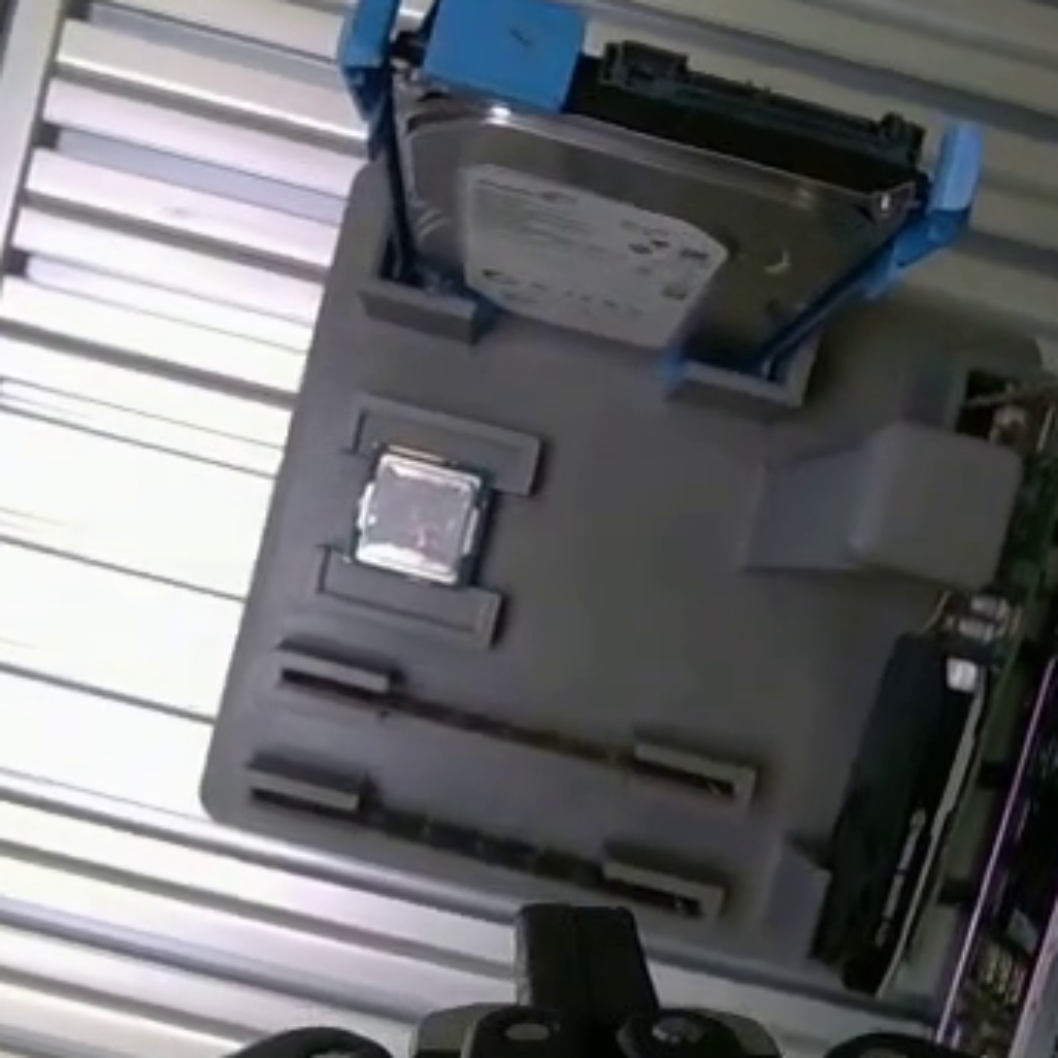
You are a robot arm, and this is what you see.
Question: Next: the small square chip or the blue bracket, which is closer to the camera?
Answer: The blue bracket is nearer.

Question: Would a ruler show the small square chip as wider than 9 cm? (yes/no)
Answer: No.

